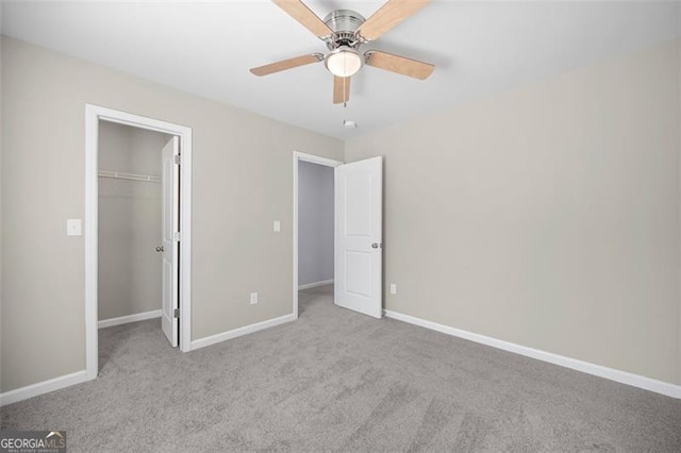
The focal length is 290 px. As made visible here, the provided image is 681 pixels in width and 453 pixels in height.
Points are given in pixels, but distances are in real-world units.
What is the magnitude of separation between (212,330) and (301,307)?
1.33 meters

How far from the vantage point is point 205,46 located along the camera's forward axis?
1.96 m

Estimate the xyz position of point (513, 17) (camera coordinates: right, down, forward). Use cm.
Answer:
(101, -122, 168)

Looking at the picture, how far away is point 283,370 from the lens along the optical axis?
2.26 metres

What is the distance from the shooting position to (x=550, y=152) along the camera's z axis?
238 centimetres

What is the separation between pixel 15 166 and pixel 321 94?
2236 millimetres

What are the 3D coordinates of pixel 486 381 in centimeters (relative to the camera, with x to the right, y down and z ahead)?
(108, 114, 212)

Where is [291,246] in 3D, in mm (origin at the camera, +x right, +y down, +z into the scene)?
(-593, 236, 3447)

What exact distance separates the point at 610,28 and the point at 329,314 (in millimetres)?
3496

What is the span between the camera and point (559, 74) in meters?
2.31

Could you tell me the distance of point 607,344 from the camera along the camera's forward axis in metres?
2.15

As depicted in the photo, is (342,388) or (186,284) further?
(186,284)

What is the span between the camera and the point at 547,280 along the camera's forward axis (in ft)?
7.89

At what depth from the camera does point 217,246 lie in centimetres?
283

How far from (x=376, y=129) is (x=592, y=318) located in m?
2.83

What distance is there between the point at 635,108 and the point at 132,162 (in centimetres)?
468

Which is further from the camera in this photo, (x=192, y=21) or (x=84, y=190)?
(x=84, y=190)

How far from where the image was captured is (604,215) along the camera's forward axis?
214 centimetres

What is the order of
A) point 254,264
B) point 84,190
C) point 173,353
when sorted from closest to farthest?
point 84,190 → point 173,353 → point 254,264

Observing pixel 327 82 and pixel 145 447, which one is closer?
pixel 145 447

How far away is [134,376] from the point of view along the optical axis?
2.16m

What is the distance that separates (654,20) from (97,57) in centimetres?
366

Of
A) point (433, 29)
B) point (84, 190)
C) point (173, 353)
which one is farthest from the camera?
point (173, 353)
